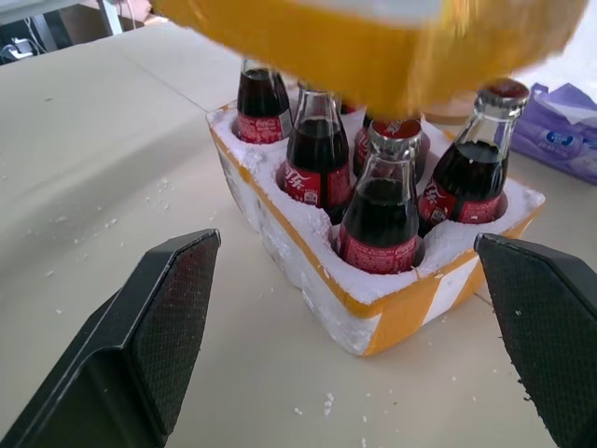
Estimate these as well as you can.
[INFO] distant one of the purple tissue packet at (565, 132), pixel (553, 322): The purple tissue packet at (565, 132)
